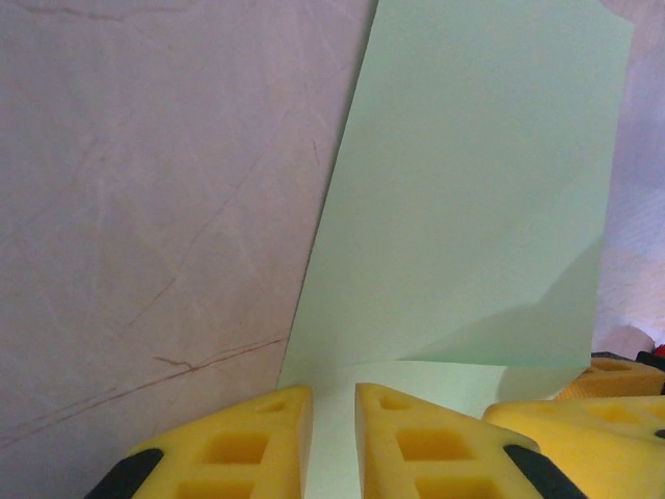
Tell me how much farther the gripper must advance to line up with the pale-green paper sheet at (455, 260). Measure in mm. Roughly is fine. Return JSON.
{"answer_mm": 29}
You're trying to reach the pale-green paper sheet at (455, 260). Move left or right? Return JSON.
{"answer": "right"}
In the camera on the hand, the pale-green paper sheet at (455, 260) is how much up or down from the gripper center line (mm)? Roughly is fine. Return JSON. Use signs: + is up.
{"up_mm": 22}
